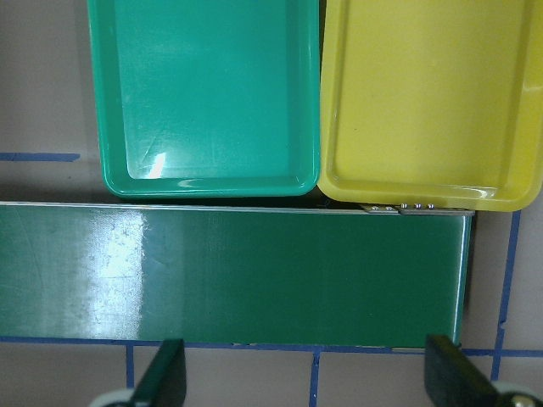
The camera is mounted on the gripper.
Q1. Could you estimate how far pixel column 520, row 166 is from the camera? Give it in centimetres. Leave out the unit.
A1. 46.5

Q2. What distance is there between pixel column 349, row 215 and pixel column 520, row 166? Give it in centimetres. Leave out the unit.
A2. 22.4

Q3. Between pixel column 455, row 55 and pixel column 281, row 167, how far is it? Give it in centimetres. Leave out the unit.
A3. 24.1

Q4. Depth to pixel column 349, row 215, please. Give it in centimetres. Leave out the unit.
A4. 41.9

Q5. Tell me which of pixel column 140, row 113 and pixel column 151, row 378 sits nearer to the lens.
A5. pixel column 151, row 378

Q6. What distance separates pixel column 20, row 78 from the camera? Give it in centimetres. Leave out the unit.
A6. 46.8

